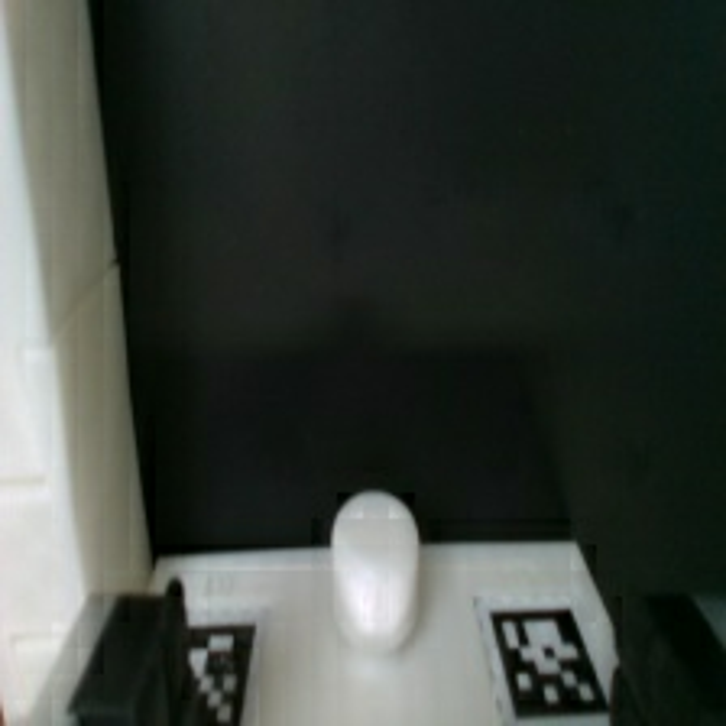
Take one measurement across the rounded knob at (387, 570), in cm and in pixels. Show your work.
Real size ≈ 1.9 cm
Edge pixels: (332, 570), (419, 570)
Apparent size = 419 − 332 = 87 px
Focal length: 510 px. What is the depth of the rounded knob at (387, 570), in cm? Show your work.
Depth = focal length × real size ÷ apparent size = 510 × 1.9 ÷ 87 = 11.1 cm
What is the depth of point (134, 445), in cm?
13.0
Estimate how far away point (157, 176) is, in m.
0.117
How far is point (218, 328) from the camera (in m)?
0.126
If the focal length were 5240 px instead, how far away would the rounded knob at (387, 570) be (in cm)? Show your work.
Depth = focal length × real size ÷ apparent size = 5240 × 1.9 ÷ 87 = 114.4 cm
